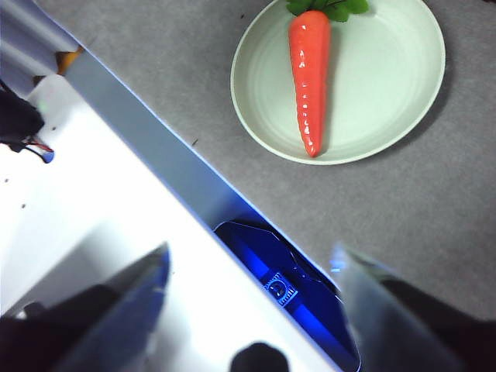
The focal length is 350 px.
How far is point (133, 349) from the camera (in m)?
0.097
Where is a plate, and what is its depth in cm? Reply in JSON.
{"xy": [388, 56], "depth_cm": 33.8}
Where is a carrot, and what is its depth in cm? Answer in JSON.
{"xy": [308, 34], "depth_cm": 32.8}
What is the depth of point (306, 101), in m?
0.328
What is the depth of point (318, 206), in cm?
32.8
